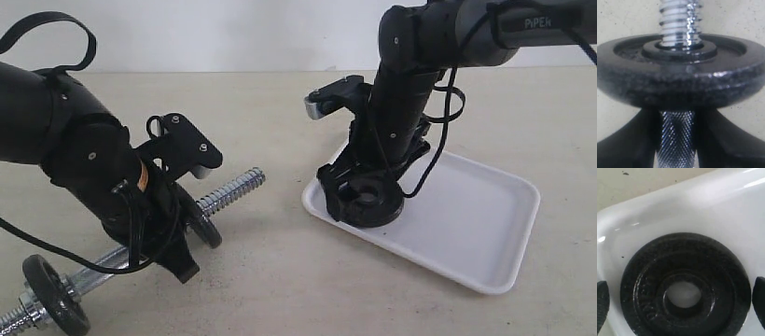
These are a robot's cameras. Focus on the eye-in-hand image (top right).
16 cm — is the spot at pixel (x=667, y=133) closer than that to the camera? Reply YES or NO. YES
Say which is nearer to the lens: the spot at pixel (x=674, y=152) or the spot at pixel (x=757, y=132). the spot at pixel (x=674, y=152)
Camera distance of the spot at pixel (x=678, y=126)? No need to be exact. roughly 10 cm
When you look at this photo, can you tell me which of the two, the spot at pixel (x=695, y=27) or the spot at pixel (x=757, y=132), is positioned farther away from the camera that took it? the spot at pixel (x=757, y=132)
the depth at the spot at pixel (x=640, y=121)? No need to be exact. roughly 9 cm
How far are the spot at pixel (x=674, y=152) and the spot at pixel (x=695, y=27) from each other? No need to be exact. roughly 7 cm
